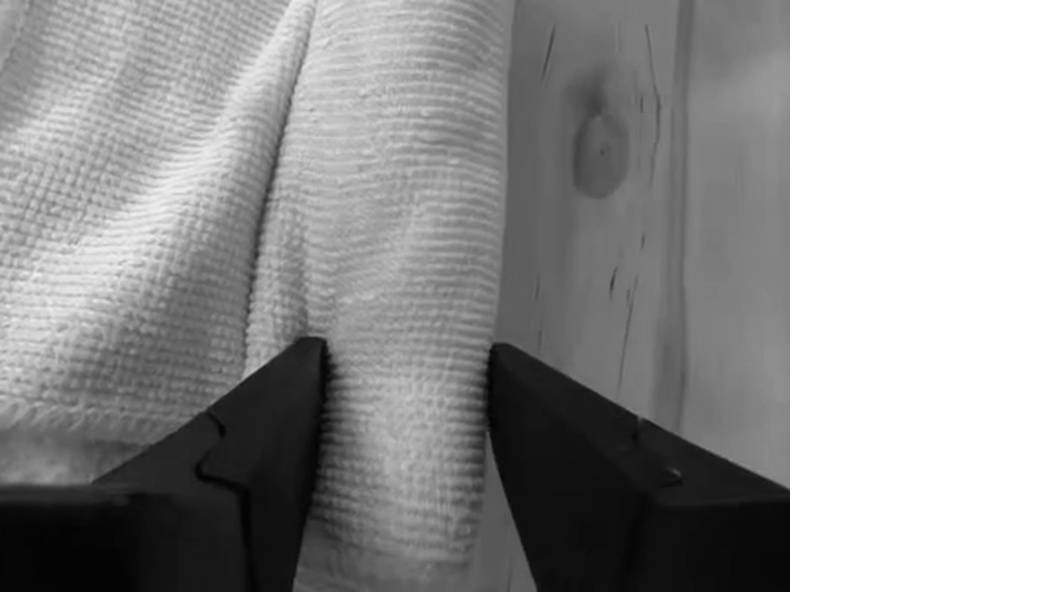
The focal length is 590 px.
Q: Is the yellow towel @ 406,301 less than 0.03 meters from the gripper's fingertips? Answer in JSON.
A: {"estimate": true}
